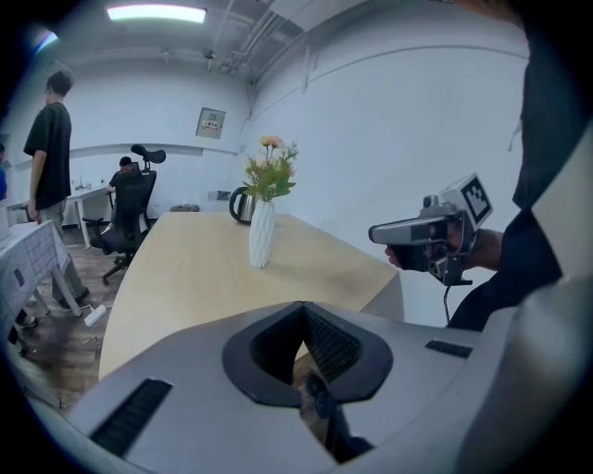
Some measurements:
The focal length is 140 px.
Operator: how far away is the flowers at x=270, y=171 from point x=313, y=296
If it isn't there, say "absent".
Robot: 13.4 inches
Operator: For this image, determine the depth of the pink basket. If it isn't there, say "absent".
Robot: absent
Operator: Range to point x=190, y=252?
Robot: 16.0 inches
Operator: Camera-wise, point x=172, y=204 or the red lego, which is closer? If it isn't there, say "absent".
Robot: absent
